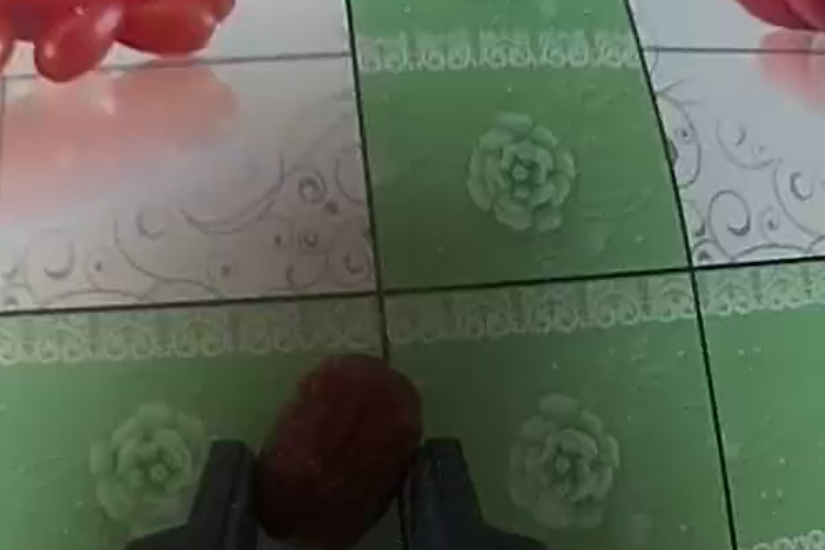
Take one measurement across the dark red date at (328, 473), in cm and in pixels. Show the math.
Real size ~ 2.9 cm
Edge pixels: (298, 547), (377, 356)
Apparent size = sqrt((377 - 298)**2 + (547 - 356)**2) = 207 px
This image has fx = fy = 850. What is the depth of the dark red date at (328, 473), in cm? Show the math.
Depth = focal length * real size / apparent size = 850 * 2.9 / 207 = 11.9 cm
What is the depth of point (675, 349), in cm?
14.1
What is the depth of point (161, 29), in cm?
15.7
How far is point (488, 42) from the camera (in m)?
0.159
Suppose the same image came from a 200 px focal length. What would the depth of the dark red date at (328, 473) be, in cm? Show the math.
Depth = focal length * real size / apparent size = 200 * 2.9 / 207 = 2.8 cm
